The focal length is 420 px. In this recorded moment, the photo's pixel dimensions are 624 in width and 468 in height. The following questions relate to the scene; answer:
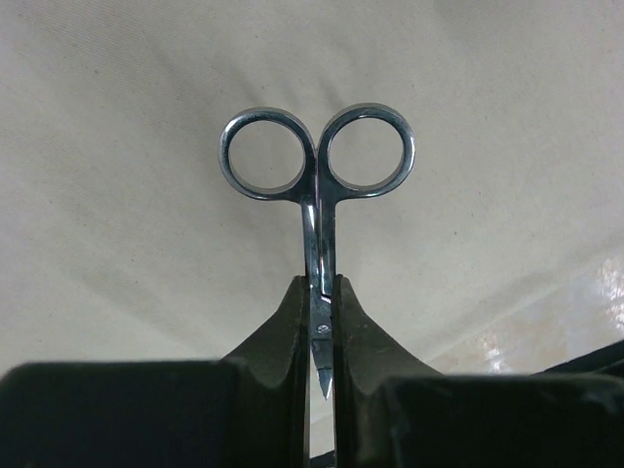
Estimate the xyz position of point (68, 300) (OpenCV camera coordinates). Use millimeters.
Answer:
(-107, 29, 187)

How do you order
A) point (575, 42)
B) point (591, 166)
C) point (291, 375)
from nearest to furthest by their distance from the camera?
point (291, 375) → point (575, 42) → point (591, 166)

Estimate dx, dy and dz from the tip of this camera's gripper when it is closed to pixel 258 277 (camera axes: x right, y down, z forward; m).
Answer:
(-0.026, -0.001, 0.031)

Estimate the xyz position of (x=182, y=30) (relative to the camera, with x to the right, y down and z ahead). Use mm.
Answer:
(-41, -64, 133)

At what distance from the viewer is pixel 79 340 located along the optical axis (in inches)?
7.83

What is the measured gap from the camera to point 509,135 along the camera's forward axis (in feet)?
0.487

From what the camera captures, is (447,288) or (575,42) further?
(447,288)

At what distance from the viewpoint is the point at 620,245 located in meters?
0.168

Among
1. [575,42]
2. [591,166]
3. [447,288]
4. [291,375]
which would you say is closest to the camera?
[291,375]

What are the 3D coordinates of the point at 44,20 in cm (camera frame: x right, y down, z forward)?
(-8.3, -6.6, 13.2)

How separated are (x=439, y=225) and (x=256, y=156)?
7.6 cm

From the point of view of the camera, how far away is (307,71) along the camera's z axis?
13.9 cm

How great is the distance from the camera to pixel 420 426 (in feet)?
0.117

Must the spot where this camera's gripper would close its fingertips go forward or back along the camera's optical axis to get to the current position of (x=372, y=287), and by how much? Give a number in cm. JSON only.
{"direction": "forward", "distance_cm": 3.3}

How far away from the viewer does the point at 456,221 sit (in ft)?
0.544

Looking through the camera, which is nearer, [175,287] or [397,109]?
[397,109]

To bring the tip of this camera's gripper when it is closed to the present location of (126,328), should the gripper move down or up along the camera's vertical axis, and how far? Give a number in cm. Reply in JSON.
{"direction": "down", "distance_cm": 2.4}

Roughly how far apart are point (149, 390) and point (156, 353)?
0.186 meters

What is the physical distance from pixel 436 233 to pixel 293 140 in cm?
6.8

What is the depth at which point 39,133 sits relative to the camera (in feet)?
0.491

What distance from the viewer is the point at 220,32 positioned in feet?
0.437

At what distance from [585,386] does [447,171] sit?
5.19 inches

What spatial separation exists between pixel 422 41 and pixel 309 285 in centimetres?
8.7

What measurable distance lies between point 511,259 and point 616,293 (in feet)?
0.192

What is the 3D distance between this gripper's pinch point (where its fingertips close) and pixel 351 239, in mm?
30

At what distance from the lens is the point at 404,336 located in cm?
19.6

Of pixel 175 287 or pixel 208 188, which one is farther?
pixel 175 287
